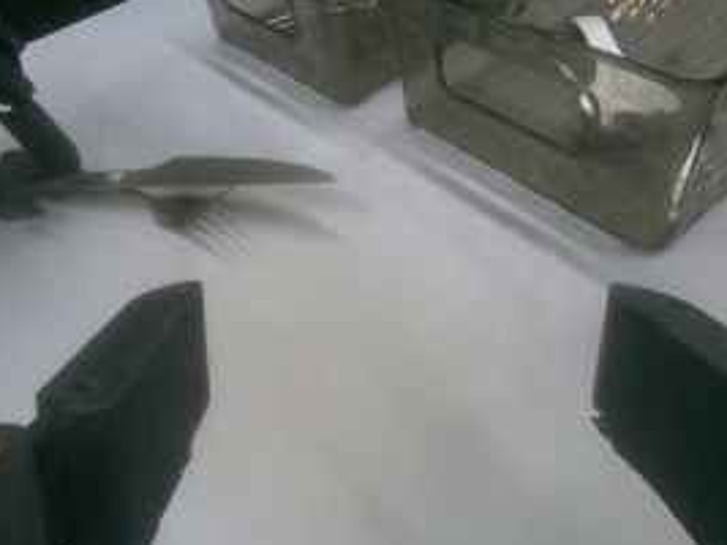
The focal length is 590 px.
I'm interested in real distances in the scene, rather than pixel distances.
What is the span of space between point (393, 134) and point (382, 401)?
0.159 m

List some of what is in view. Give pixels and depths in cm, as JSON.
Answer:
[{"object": "silver metal fork", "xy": [189, 216], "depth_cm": 29.2}]

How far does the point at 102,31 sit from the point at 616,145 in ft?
1.325

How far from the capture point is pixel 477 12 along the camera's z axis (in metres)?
0.232

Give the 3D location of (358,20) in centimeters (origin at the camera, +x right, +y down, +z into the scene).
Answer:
(-0.3, -12.9, 30.5)

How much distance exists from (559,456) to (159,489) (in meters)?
0.146

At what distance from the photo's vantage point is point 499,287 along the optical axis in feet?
0.776

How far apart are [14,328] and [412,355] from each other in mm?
177

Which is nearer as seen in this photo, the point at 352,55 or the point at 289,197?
the point at 289,197

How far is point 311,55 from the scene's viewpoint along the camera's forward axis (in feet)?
1.081

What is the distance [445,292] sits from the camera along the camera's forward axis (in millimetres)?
239

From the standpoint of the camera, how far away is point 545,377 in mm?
208

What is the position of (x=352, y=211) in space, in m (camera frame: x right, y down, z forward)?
(-0.005, -0.029, 0.279)

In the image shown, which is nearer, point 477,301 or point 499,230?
point 477,301

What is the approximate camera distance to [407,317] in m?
0.233

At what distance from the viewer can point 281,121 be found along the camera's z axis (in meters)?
0.338

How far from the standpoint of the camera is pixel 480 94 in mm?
319

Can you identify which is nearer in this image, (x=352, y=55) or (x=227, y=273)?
(x=227, y=273)
